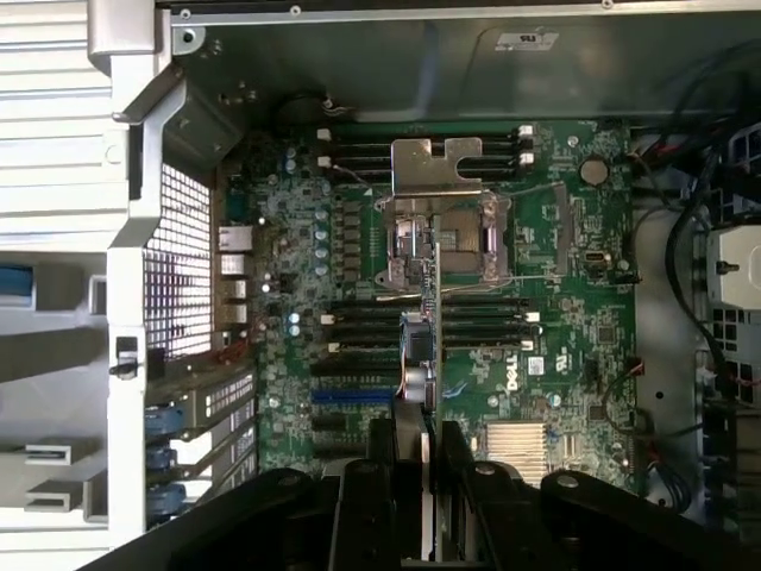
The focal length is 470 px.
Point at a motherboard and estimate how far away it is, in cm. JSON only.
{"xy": [538, 267], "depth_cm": 34.7}
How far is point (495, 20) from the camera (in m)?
0.21
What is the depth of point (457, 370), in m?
0.35
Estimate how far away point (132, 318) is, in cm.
20.6
